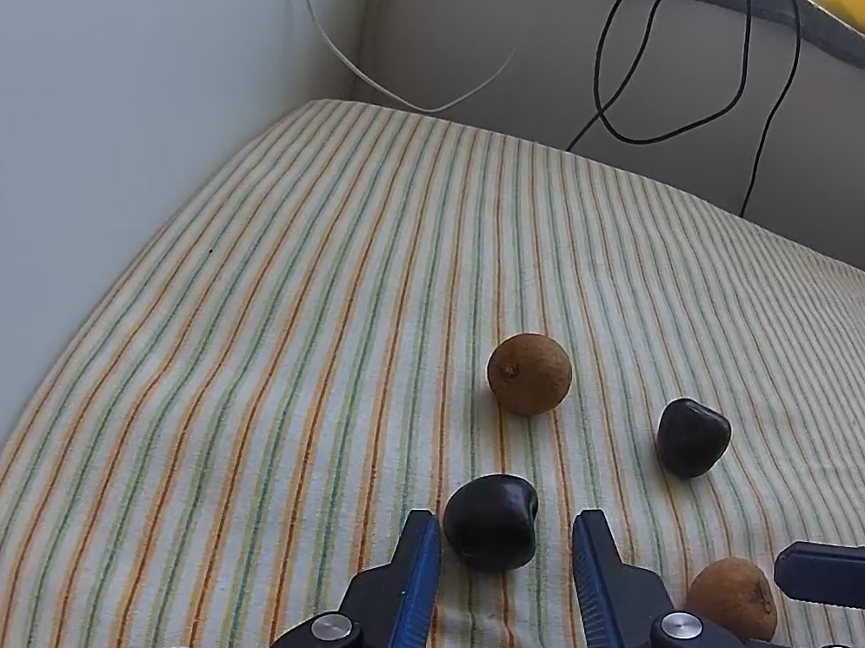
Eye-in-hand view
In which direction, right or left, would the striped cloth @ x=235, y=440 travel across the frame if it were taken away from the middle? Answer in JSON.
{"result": "left"}
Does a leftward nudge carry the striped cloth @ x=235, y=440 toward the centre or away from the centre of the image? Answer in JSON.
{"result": "away from the centre"}
